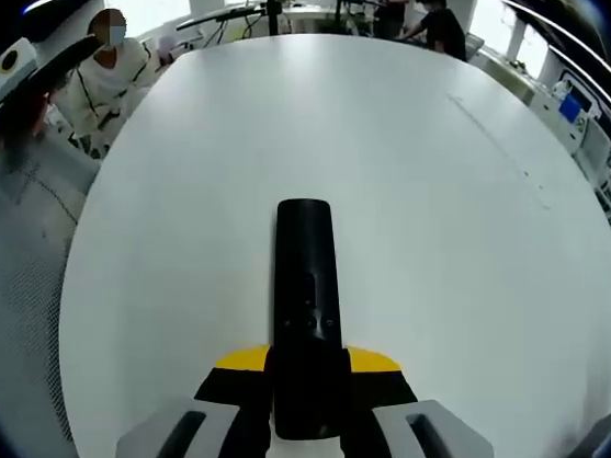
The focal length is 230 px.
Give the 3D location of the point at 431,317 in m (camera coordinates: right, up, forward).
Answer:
(0.085, -0.059, 0.131)

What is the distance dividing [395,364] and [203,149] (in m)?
0.24

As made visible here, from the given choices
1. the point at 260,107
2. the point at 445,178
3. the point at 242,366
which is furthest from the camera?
the point at 260,107

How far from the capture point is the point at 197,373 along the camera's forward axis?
111 mm

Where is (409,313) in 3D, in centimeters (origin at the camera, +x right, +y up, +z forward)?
(6.8, -5.5, 13.3)

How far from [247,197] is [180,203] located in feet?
0.20

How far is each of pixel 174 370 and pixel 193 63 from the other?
0.61 metres

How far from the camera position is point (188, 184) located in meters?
0.19

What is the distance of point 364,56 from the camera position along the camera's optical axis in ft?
1.32

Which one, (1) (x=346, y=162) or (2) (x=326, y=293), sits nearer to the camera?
(2) (x=326, y=293)

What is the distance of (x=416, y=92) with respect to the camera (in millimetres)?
306

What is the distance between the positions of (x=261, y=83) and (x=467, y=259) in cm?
34.7

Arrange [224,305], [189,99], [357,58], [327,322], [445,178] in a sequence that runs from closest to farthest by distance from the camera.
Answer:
[327,322], [224,305], [445,178], [189,99], [357,58]

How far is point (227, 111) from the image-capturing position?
254 mm

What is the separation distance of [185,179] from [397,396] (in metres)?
0.22

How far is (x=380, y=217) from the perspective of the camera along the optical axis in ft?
0.56

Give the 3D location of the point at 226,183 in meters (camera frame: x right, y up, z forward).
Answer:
(-0.068, 0.039, 0.188)

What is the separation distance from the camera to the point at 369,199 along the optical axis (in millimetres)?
180

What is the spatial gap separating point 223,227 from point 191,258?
3.3 cm

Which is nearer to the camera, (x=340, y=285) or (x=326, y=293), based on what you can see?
(x=326, y=293)

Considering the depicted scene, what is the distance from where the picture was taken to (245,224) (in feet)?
0.55

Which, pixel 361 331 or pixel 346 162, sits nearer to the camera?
pixel 361 331

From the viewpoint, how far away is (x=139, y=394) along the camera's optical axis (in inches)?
3.78
